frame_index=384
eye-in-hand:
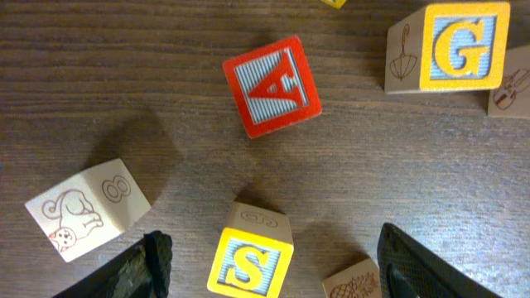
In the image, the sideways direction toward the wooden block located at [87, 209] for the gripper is left.
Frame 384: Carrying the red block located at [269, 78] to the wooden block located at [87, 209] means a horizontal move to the left in the frame.
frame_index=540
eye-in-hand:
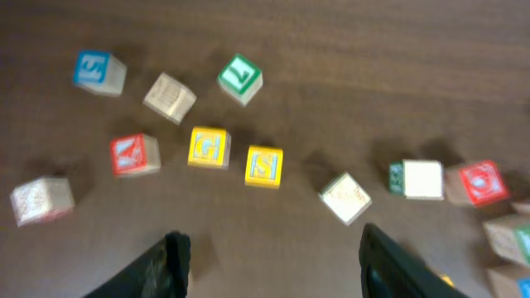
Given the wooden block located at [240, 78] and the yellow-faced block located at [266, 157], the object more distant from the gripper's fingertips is the wooden block.
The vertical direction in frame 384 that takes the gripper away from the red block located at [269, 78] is down.
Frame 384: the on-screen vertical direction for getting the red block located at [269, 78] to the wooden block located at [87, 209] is down
